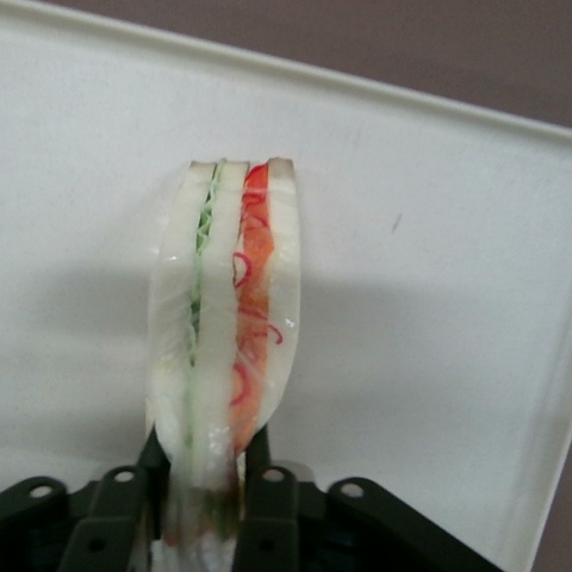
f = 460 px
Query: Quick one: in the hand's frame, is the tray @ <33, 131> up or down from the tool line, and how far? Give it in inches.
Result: up: 4 inches
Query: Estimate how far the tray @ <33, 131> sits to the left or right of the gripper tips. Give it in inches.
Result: left: 3 inches
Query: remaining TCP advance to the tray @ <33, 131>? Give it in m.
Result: about 0.05 metres
